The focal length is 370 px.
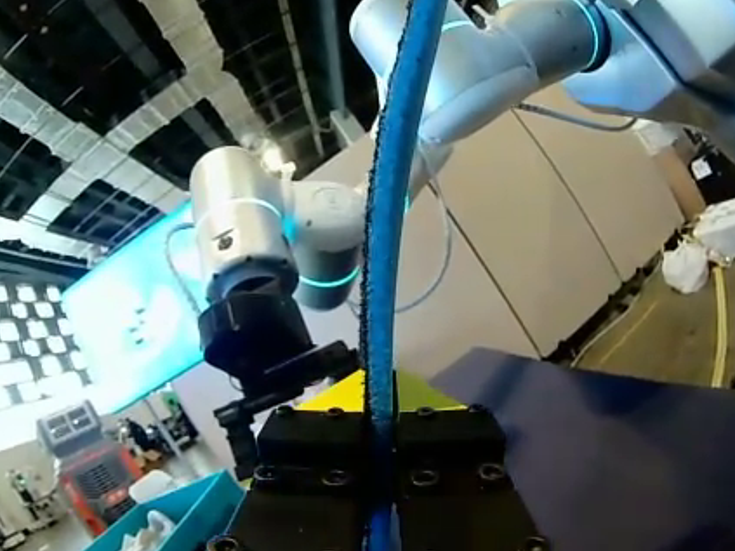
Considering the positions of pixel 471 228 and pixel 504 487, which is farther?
pixel 471 228

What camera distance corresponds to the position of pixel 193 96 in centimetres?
428.3

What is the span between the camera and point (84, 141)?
3.621m

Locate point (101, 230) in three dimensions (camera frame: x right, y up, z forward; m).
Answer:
(-5.153, 0.695, 5.723)

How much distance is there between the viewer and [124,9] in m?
2.607

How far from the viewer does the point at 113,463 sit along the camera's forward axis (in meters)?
2.174

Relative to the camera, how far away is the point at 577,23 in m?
0.318

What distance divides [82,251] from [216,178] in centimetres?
767.2

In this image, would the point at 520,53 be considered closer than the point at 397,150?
No

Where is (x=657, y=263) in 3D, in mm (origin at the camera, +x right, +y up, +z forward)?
(2091, 17, 2057)

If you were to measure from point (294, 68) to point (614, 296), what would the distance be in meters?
5.534

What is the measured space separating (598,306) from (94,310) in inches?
114.32

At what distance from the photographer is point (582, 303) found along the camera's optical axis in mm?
2120

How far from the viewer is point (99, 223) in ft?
18.119

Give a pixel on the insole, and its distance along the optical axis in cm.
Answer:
(388,153), 7.5 cm

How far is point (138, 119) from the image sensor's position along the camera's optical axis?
13.074 ft

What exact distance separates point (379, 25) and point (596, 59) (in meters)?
0.301

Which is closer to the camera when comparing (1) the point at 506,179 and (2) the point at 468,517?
(2) the point at 468,517
